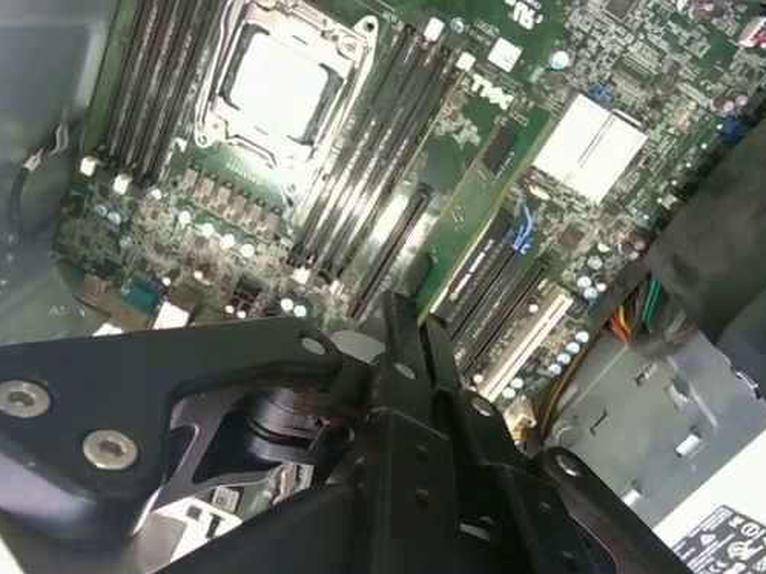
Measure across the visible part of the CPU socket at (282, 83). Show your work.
Real span ≈ 7.9 cm
Endpoints: (207, 68), (355, 99)
Span in the image = √((355 - 207)² + (99 - 68)²) = 151 px
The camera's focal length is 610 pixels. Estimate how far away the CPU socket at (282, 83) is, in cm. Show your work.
Depth = focal length × real span / span in the image = 610 × 7.9 / 151 = 31.9 cm
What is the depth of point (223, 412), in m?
0.102
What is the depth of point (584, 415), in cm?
35.9
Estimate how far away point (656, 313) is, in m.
0.324
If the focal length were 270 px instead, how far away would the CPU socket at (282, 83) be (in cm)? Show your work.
Depth = focal length × real span / span in the image = 270 × 7.9 / 151 = 14.1 cm
